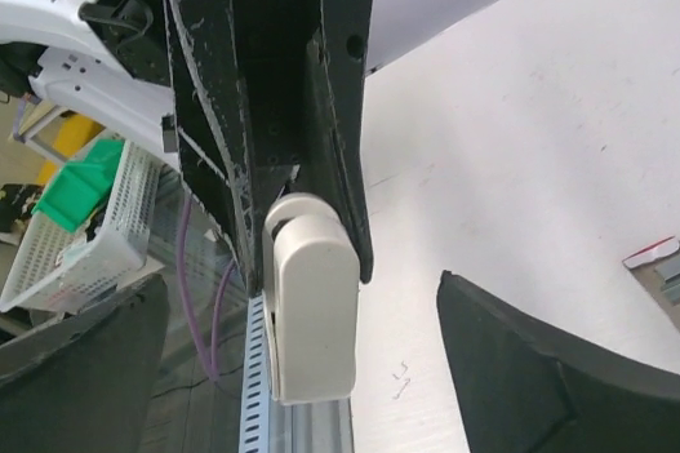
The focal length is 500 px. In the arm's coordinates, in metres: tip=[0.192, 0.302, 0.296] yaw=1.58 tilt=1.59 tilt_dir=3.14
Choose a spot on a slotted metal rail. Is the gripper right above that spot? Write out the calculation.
Slotted metal rail: at (263, 451)
Going straight down, the gripper lands at: (304, 282)
Offset right in the picture ≈ -0.250 m
Offset up in the picture ≈ 0.063 m (measured in the arm's xy plane; from this camera angle, the point appears below the landing spot)
Picture right, in the arm's axes = (cos(yaw), sin(yaw)) = (cos(1.58), sin(1.58)) = (-0.009, 1.000)
Picture up, in the arm's axes = (-sin(yaw), cos(yaw)) = (-1.000, -0.009)
Move = offset right × picture right + offset up × picture up = -0.250 × (-0.009, 1.000) + 0.063 × (-1.000, -0.009) = (-0.061, -0.251) m
New position = tip + move = (0.192, 0.302) + (-0.061, -0.251) = (0.131, 0.051) m
Length of the move = √((-0.061)² + (-0.251)²) = 0.258 m
Lined up (within 0.02 m)? 0.258 ≥ 0.02, so no
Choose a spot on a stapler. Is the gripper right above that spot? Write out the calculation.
Stapler: at (310, 298)
Going straight down, the gripper lands at: (304, 282)
Offset right in the picture ≈ 0.005 m
Offset up in the picture ≈ -0.010 m
Picture right, in the arm's axes = (cos(yaw), sin(yaw)) = (cos(1.58), sin(1.58)) = (-0.009, 1.000)
Picture up, in the arm's axes = (-sin(yaw), cos(yaw)) = (-1.000, -0.009)
Move = offset right × picture right + offset up × picture up = 0.005 × (-0.009, 1.000) + (-0.010) × (-1.000, -0.009) = (0.010, 0.005) m
New position = tip + move = (0.192, 0.302) + (0.010, 0.005) = (0.202, 0.307) m
Length of the move = √(0.010² + 0.005²) = 0.011 m
Lined up (within 0.02 m)? 0.011 < 0.02, so yes
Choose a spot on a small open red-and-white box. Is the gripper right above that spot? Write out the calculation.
Small open red-and-white box: at (675, 287)
Going straight down, the gripper lands at: (304, 282)
Offset right in the picture ≈ 0.114 m
Offset up in the picture ≈ 0.107 m
Picture right, in the arm's axes = (cos(yaw), sin(yaw)) = (cos(1.58), sin(1.58)) = (-0.009, 1.000)
Picture up, in the arm's axes = (-sin(yaw), cos(yaw)) = (-1.000, -0.009)
Move = offset right × picture right + offset up × picture up = 0.114 × (-0.009, 1.000) + 0.107 × (-1.000, -0.009) = (-0.108, 0.113) m
New position = tip + move = (0.192, 0.302) + (-0.108, 0.113) = (0.084, 0.415) m
Length of the move = √((-0.108)² + 0.113²) = 0.156 m
Lined up (within 0.02 m)? 0.156 ≥ 0.02, so no
